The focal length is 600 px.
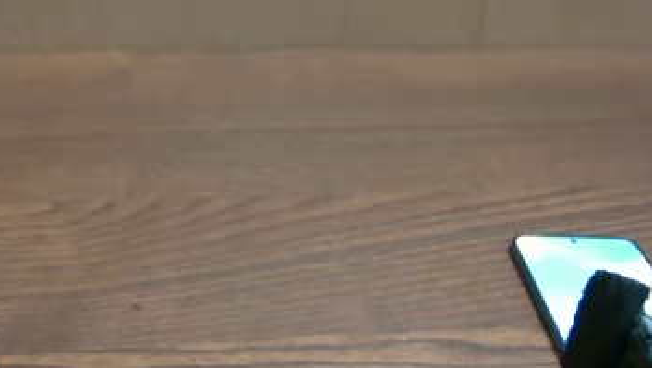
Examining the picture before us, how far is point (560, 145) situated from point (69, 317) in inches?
15.14

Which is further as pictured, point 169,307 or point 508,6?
point 508,6

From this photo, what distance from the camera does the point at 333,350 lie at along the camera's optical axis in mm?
311

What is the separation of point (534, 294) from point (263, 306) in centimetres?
15.1

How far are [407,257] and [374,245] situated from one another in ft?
0.069

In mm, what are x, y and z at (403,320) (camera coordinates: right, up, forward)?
(40, -72, 333)

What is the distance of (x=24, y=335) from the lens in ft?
0.969

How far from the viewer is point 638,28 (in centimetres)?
67.5

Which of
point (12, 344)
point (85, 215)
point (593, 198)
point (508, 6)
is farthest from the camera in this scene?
point (508, 6)

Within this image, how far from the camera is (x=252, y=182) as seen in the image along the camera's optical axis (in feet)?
1.378

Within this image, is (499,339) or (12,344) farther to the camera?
(499,339)

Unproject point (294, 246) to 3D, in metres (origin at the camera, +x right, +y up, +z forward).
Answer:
(-0.020, -0.037, 0.369)

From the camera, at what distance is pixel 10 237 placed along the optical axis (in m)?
0.350

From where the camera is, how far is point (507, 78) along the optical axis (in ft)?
1.945

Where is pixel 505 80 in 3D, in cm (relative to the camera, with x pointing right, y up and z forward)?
(16.9, 10.0, 58.9)

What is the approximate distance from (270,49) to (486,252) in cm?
32.6

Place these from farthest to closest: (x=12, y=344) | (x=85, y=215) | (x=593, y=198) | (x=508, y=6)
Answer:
(x=508, y=6) → (x=593, y=198) → (x=85, y=215) → (x=12, y=344)

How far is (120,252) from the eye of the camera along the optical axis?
35.0cm

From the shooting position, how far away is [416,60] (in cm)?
61.1

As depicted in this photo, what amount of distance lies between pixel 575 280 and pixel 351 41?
350 millimetres

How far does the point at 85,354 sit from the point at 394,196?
222 mm

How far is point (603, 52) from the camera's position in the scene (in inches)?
26.14
